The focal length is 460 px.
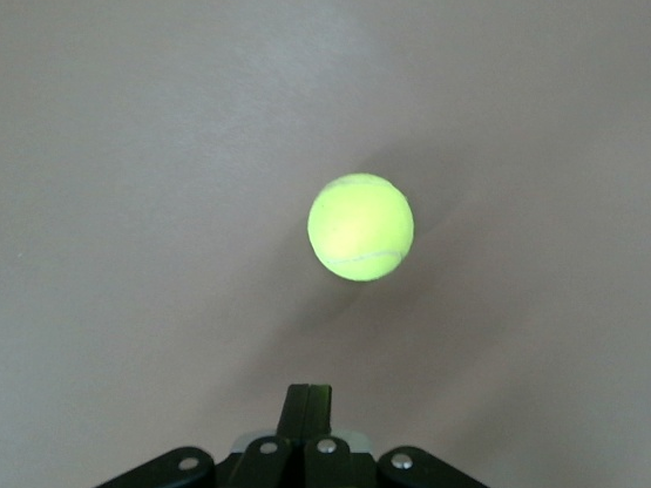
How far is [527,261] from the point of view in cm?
33.5

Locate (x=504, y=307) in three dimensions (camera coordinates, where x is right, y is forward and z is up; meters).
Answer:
(0.137, 0.343, -0.049)

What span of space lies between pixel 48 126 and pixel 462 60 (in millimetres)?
283

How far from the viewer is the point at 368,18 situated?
0.30m

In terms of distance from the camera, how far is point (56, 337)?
0.33 metres

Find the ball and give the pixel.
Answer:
(359, 228)

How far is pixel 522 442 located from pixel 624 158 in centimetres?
23.3

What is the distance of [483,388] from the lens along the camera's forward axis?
1.161ft

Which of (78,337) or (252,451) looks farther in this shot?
(78,337)

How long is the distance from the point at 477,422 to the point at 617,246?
173 millimetres

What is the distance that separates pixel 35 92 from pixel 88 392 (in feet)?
0.70

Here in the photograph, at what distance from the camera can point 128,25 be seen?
0.30 meters

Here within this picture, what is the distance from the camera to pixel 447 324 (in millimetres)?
345

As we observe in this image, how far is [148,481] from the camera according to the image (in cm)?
10.4

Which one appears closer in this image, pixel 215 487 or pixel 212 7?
pixel 215 487

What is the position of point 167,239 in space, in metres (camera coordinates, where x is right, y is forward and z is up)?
(-0.112, 0.323, 0.003)

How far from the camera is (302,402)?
147mm

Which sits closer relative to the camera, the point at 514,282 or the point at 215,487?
the point at 215,487
